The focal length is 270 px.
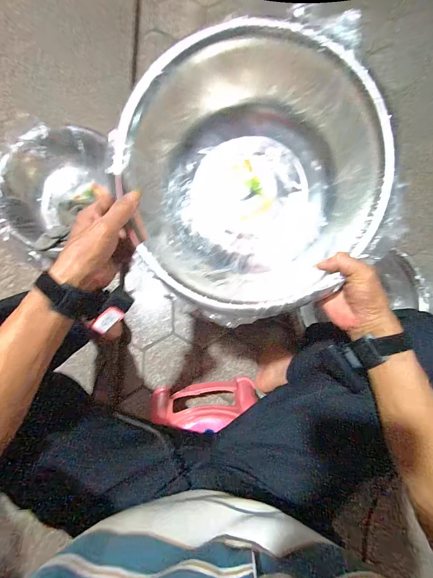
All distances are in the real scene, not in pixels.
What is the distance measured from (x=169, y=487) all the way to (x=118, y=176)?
0.443 m

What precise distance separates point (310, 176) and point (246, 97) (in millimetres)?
152

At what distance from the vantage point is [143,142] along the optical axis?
37.9 cm

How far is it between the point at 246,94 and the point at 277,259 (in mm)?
241

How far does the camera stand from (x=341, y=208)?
38.4 centimetres

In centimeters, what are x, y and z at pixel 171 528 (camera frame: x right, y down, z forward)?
(-4.6, 24.5, 27.0)

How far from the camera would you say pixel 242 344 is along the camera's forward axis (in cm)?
80.4

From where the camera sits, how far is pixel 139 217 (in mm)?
370

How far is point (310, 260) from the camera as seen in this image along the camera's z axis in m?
0.409

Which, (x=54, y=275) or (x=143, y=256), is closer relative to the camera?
(x=54, y=275)

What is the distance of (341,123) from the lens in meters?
0.360

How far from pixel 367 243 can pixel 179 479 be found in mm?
422

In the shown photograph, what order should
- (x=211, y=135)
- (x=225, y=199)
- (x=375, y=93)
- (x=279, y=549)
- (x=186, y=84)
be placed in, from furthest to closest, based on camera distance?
1. (x=225, y=199)
2. (x=211, y=135)
3. (x=186, y=84)
4. (x=375, y=93)
5. (x=279, y=549)

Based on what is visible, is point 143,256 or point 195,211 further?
point 195,211

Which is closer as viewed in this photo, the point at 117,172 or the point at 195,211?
the point at 117,172

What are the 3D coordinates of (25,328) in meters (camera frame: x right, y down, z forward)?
(-0.204, 0.042, 0.286)

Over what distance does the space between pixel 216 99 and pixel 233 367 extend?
0.665 m

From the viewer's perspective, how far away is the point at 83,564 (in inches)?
8.26

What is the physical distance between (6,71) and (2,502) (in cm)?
120.8

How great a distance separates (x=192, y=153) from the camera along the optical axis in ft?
1.419

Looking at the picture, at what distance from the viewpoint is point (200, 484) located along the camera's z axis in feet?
1.281

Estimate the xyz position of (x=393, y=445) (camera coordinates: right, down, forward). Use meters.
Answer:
(0.211, 0.186, 0.314)

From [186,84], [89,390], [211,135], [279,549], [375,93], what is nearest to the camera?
[279,549]
